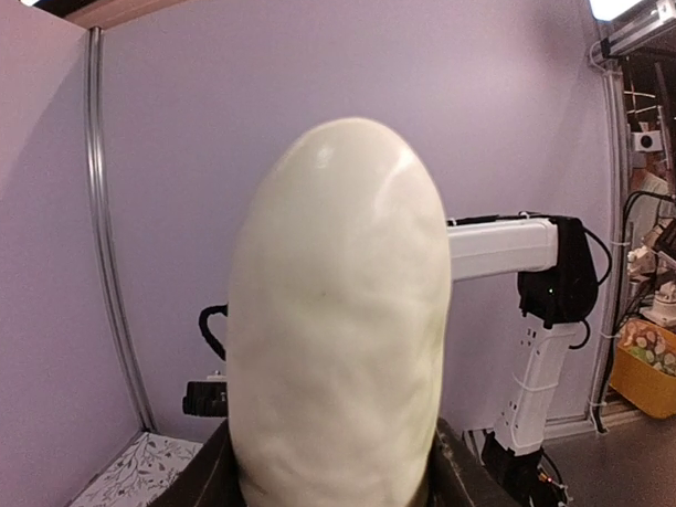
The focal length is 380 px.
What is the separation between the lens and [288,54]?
60.4 centimetres

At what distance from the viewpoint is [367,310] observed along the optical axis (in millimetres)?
61

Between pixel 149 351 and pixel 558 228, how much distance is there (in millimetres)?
810

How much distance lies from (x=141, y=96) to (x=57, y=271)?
387 mm

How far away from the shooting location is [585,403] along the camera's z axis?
0.640 m

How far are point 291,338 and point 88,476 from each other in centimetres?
83.6

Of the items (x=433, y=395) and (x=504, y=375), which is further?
(x=504, y=375)

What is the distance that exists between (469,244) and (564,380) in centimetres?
52.0

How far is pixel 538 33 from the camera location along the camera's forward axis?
0.533 metres

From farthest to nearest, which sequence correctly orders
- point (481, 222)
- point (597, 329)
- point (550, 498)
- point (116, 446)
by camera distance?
point (116, 446) → point (597, 329) → point (550, 498) → point (481, 222)

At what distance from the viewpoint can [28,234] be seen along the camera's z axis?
51.3cm

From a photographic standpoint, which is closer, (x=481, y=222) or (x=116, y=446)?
(x=481, y=222)

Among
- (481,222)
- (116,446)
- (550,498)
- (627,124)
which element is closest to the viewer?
(481,222)

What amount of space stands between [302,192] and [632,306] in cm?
77.6

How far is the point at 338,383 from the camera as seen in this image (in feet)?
0.202

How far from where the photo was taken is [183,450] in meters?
0.683

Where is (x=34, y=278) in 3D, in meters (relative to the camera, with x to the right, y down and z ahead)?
(-0.543, 0.049, 0.523)

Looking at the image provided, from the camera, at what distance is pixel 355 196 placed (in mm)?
63

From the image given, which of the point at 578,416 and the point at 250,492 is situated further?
the point at 578,416

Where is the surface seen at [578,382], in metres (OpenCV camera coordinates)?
(0.492, 0.267, 0.635)

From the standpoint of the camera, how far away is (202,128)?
25.60 inches

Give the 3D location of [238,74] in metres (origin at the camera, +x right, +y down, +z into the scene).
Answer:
(-0.183, -0.328, 0.622)

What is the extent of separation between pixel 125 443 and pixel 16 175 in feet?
2.039
